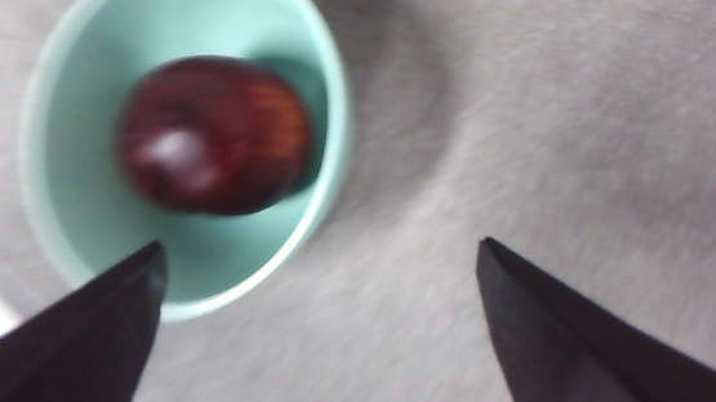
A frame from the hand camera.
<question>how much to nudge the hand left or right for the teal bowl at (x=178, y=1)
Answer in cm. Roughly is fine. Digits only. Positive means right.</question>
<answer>-5</answer>
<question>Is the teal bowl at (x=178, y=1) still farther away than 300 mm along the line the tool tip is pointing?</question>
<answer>no</answer>
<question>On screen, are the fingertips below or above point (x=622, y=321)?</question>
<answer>above</answer>
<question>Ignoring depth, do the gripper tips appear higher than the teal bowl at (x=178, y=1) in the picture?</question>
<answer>no</answer>
